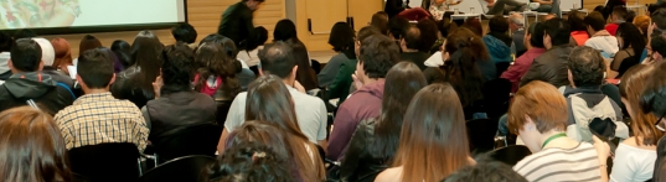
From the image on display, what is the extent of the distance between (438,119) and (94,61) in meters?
2.44

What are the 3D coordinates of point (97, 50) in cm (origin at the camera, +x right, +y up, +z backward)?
(-118, 21, -513)

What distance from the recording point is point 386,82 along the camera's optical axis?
426 centimetres

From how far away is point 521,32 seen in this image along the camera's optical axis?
9.69 metres

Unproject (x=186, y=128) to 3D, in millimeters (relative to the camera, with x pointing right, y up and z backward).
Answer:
(-706, -183, -4881)

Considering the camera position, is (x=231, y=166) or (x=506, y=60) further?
(x=506, y=60)

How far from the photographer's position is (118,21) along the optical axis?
12096 mm

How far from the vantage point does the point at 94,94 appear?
4.83 m

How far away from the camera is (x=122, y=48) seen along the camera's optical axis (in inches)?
293

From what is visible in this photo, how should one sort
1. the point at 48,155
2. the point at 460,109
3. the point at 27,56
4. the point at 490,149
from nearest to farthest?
1. the point at 48,155
2. the point at 460,109
3. the point at 490,149
4. the point at 27,56

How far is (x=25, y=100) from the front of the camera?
564cm

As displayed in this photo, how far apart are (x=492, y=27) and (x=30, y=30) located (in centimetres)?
538

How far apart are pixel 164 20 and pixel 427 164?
9755 mm

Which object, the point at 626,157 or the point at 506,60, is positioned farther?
the point at 506,60

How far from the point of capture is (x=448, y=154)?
3036mm

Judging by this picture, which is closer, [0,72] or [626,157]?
[626,157]

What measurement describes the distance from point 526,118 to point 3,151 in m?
1.66

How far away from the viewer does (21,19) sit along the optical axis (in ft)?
37.9

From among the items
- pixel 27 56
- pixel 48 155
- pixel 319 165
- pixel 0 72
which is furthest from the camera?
pixel 0 72

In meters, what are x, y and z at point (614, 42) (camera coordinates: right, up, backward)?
(2.36, 0.41, -7.98)

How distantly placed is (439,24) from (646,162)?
8480 millimetres

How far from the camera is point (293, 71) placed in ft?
18.0

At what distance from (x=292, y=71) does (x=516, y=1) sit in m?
8.90
